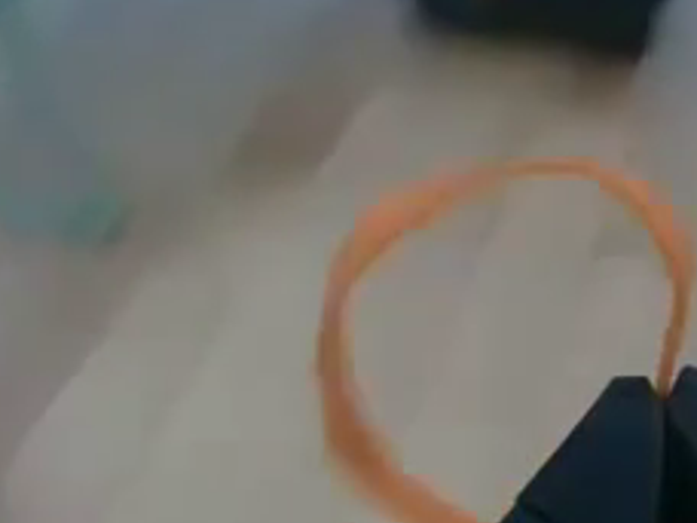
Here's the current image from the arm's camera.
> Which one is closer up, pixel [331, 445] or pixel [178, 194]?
Pixel [331, 445].
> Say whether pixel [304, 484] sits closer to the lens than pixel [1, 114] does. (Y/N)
Y.
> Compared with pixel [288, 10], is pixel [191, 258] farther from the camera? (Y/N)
N.
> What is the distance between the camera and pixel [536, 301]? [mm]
416 mm.
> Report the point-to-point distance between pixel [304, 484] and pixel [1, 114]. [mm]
283 mm.
